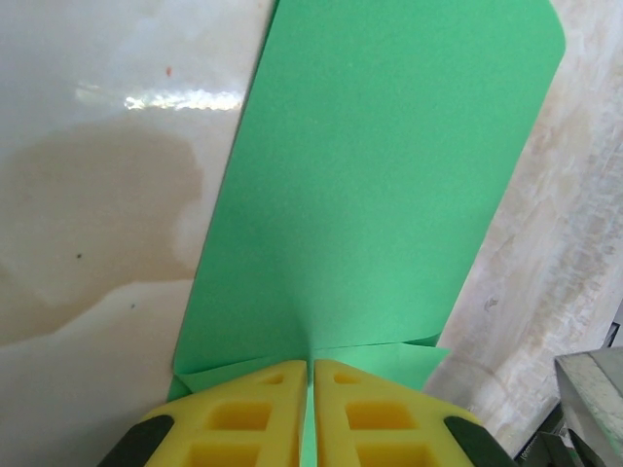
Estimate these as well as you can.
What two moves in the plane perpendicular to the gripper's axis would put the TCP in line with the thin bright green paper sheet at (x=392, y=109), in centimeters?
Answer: Right 1.8 cm; up 6.0 cm
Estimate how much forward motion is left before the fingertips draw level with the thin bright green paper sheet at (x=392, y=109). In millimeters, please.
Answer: 17 mm
